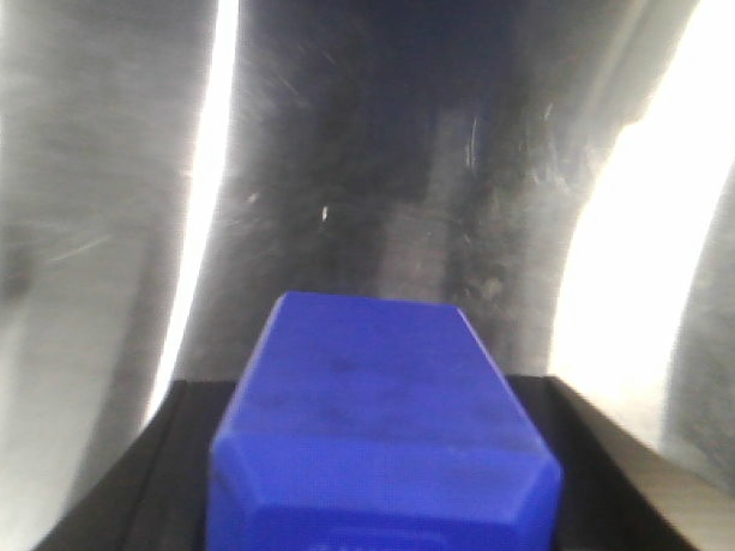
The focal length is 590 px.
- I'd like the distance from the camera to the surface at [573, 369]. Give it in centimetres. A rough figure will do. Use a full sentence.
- From where the picture was taken, the surface at [573, 369] is about 24 cm away.
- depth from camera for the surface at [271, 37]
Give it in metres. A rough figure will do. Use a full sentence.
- In camera coordinates, the surface at [271, 37] has a depth of 0.26 m.
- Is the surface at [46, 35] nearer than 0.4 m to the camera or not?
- Yes
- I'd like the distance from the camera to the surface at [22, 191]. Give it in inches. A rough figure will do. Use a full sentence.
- The depth of the surface at [22, 191] is 10 in.
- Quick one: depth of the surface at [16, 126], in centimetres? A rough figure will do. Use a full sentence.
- The estimated depth of the surface at [16, 126] from the camera is 25 cm.
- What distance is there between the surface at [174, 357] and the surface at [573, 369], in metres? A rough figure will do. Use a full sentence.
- The surface at [174, 357] and the surface at [573, 369] are 0.16 m apart.
